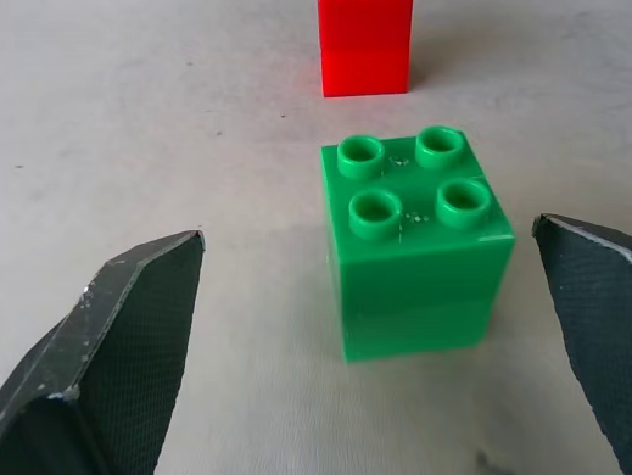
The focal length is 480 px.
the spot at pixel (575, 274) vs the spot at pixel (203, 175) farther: spot at pixel (203, 175)
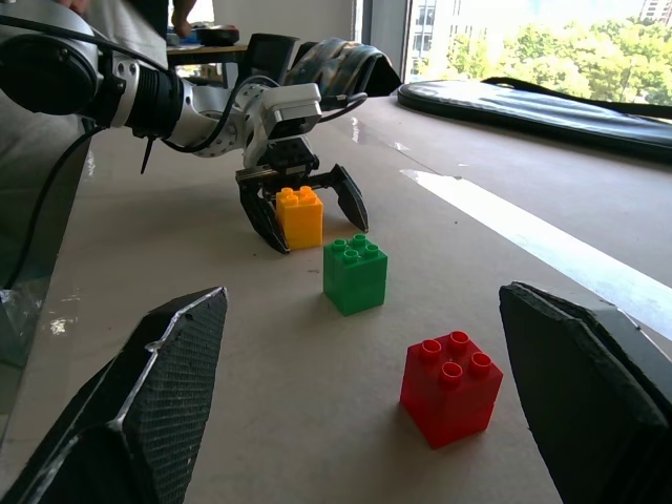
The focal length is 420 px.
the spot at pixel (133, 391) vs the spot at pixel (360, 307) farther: spot at pixel (360, 307)
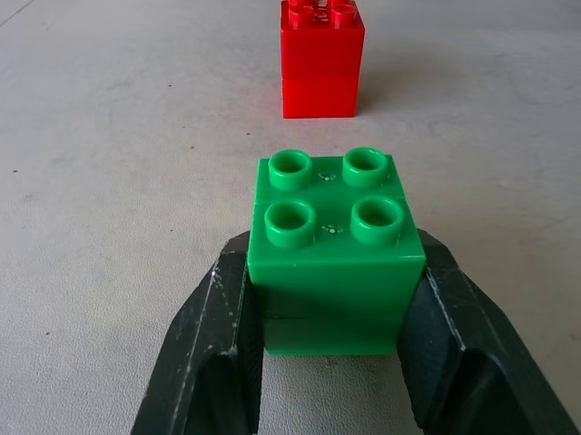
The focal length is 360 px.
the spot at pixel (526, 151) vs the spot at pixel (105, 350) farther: spot at pixel (526, 151)
